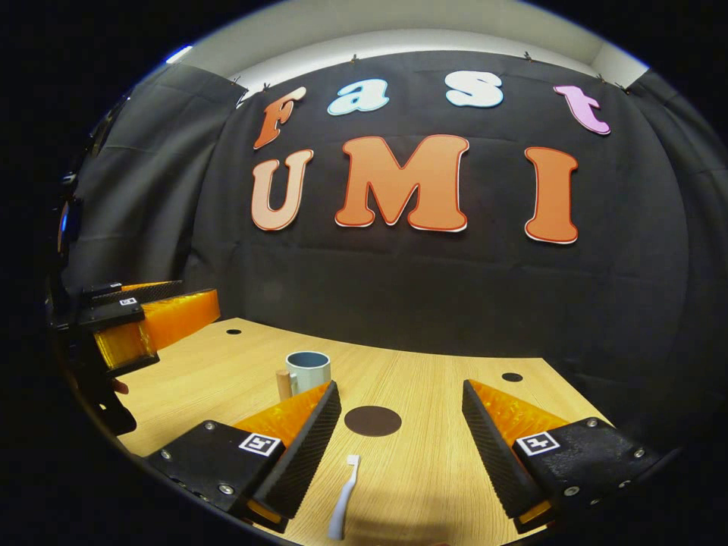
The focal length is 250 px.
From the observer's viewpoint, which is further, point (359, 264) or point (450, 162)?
point (359, 264)

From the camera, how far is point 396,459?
0.706 ft

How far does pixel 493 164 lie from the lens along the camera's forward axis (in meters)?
0.477

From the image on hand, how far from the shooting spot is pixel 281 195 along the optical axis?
0.751 meters

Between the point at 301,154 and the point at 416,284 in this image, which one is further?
the point at 301,154

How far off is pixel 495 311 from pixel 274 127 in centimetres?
107.2

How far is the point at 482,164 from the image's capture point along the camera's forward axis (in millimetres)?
488

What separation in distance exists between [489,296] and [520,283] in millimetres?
85

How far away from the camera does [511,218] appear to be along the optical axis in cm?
47.8

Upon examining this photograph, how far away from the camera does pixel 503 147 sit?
459 millimetres

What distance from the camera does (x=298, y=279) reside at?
74.5cm

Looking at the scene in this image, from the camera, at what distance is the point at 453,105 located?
49.5 centimetres

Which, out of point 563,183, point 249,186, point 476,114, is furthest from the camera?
point 249,186

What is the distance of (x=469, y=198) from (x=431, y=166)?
5.32 inches

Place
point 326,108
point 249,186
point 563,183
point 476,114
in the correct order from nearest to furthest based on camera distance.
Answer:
1. point 563,183
2. point 476,114
3. point 326,108
4. point 249,186

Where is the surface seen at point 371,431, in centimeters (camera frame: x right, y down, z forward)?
(0.0, 25.8, 28.0)

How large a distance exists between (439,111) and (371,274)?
1.867 ft

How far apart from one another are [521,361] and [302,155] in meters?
0.948

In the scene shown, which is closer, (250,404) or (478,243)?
(250,404)

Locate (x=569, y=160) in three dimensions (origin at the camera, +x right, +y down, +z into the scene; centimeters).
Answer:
(49.9, -33.8, 38.0)

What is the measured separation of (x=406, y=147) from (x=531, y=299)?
0.545m

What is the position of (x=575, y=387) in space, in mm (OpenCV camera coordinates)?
(598, 384, 422)

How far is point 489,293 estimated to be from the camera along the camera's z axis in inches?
20.63
